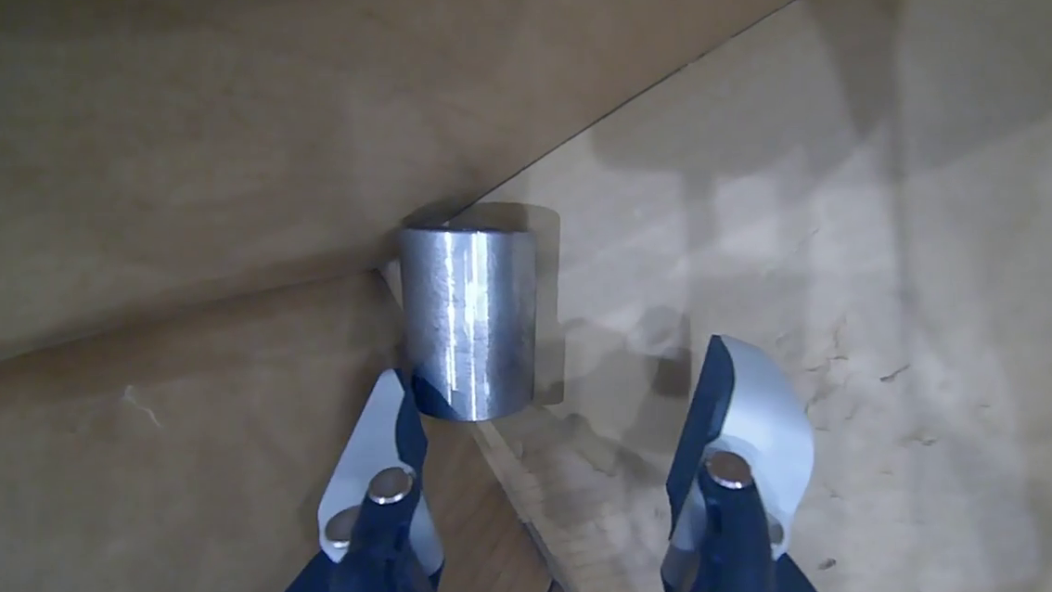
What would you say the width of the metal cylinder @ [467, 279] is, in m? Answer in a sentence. Width-wise, the metal cylinder @ [467, 279] comes in at 0.039 m.
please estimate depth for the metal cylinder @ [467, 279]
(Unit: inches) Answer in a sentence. The z-distance from the camera to the metal cylinder @ [467, 279] is 5.0 in.
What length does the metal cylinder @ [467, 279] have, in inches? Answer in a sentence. The longest side of the metal cylinder @ [467, 279] is approximately 2.2 in.
